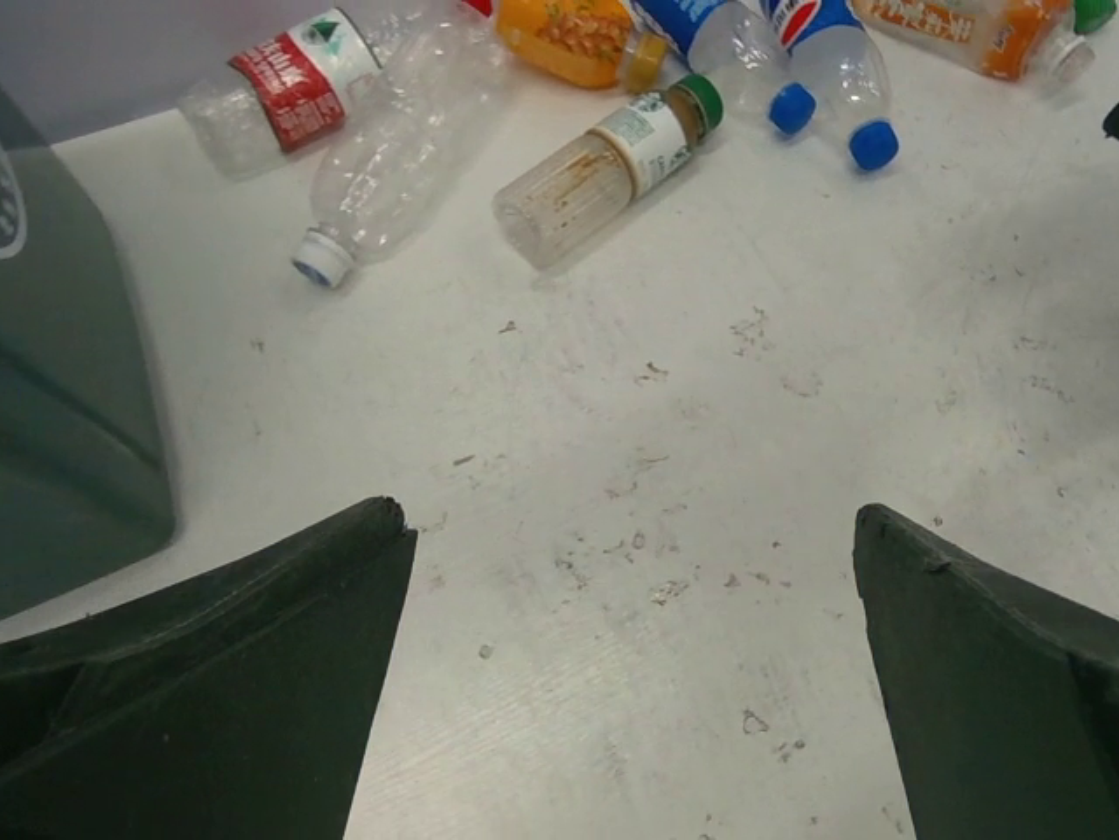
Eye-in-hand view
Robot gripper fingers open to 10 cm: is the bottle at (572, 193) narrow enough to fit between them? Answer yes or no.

yes

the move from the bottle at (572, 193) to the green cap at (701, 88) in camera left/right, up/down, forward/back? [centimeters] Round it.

8 to the right, 8 up, 4 forward

